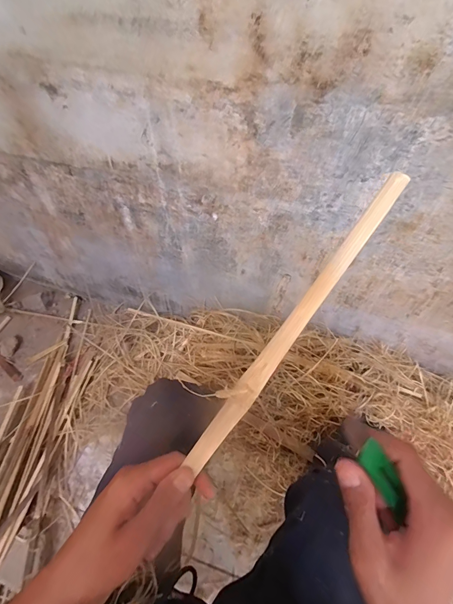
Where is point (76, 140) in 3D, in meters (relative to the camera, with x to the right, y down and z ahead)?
(-0.316, -0.338, 0.671)

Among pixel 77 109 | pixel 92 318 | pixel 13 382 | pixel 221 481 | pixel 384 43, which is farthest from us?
pixel 92 318

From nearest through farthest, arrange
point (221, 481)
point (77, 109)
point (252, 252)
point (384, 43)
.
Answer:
point (384, 43) < point (77, 109) < point (252, 252) < point (221, 481)

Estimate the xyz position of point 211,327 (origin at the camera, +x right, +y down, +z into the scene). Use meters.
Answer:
(-0.046, 0.080, 1.012)

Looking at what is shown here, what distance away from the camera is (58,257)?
42.04 inches

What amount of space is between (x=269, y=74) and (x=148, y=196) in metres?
0.37

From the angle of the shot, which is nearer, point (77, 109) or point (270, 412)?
point (77, 109)

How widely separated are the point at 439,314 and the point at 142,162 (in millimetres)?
735

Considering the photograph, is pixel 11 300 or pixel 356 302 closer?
pixel 356 302

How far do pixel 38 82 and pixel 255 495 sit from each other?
3.466 feet

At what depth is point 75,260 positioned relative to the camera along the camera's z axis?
103.3cm

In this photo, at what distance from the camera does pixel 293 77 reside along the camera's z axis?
0.47 m

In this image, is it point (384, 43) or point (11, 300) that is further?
point (11, 300)

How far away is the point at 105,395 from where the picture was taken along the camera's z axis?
1.00 meters

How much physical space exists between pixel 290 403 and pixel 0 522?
30.29 inches

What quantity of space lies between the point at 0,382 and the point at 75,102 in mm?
876

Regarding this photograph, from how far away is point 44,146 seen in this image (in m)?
0.71

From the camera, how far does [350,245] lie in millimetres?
270

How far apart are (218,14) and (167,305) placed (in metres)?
0.78

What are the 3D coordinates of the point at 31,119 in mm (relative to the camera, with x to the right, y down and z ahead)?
(-412, -386, 675)

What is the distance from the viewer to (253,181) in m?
0.62

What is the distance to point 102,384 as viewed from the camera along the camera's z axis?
1003 mm

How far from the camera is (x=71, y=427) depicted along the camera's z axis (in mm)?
931
